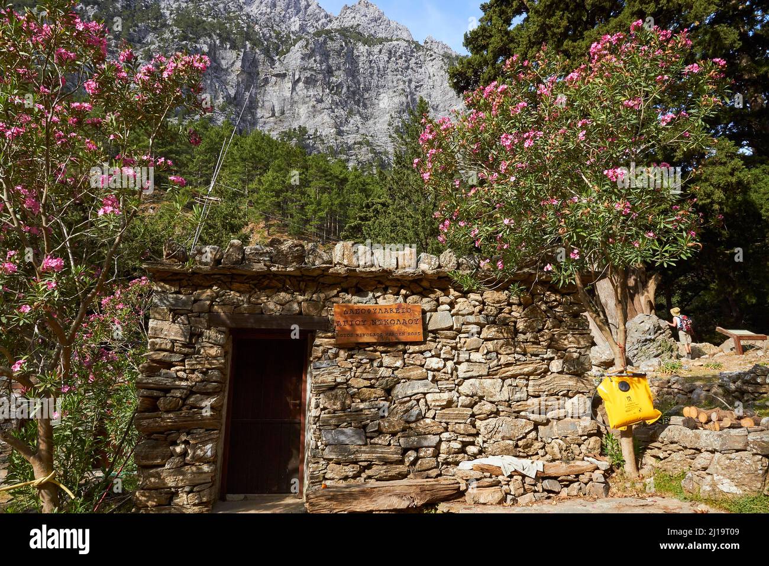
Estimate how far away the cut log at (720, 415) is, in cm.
600.8
